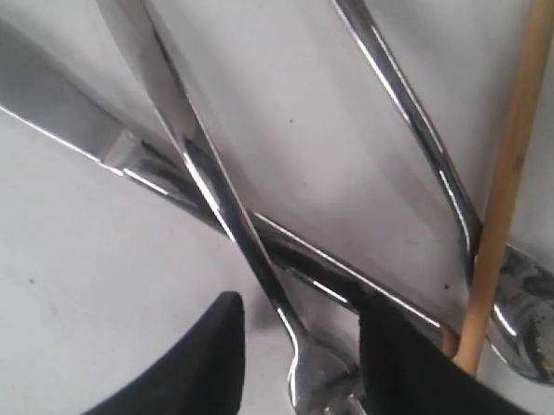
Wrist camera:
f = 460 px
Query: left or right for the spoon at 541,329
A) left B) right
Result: B
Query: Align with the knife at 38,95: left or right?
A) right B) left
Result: B
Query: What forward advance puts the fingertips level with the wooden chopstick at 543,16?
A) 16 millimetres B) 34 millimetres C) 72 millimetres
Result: B
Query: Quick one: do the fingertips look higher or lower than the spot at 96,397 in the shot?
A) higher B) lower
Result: A
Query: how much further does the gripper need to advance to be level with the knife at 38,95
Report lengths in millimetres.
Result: 15 millimetres
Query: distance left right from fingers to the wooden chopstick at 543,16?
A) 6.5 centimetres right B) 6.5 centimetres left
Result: A
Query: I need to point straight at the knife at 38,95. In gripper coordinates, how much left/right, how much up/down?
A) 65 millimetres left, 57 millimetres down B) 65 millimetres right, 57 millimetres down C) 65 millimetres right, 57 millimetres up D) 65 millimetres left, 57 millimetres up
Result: D
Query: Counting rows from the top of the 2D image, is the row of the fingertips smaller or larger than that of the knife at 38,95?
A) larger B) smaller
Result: A
